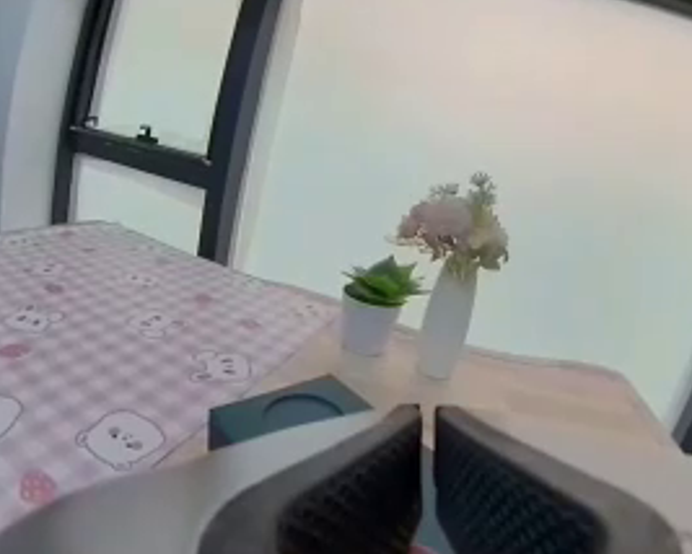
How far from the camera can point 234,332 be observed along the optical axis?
669 millimetres

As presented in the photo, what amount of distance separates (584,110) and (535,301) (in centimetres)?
59.2

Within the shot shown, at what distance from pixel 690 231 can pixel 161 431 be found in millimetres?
1310

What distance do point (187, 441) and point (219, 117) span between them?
1088mm

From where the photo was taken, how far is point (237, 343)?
0.64m

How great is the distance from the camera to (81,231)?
964mm

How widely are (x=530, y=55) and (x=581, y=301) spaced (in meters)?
0.76

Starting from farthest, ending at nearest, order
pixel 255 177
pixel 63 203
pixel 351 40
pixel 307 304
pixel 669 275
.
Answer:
pixel 63 203 → pixel 255 177 → pixel 351 40 → pixel 669 275 → pixel 307 304

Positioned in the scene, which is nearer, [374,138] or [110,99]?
[374,138]

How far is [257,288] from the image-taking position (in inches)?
34.05

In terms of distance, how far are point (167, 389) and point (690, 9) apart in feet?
4.91

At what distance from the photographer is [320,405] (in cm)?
41.8

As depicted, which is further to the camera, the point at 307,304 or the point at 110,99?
the point at 110,99

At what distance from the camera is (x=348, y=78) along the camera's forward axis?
3.710ft

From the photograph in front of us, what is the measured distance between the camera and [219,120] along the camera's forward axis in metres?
1.23

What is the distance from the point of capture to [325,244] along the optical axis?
1.29m

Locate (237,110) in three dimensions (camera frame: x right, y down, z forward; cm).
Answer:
(-36.5, -52.4, 119.1)

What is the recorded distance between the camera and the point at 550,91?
0.92m

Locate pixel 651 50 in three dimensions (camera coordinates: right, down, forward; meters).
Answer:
(0.860, -0.639, 0.779)

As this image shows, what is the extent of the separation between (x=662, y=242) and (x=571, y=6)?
761 mm

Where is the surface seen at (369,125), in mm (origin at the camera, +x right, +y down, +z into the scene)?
(62, -464, 1141)

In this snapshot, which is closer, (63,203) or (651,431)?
(651,431)

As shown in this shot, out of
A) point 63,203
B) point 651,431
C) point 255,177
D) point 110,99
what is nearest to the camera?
point 651,431
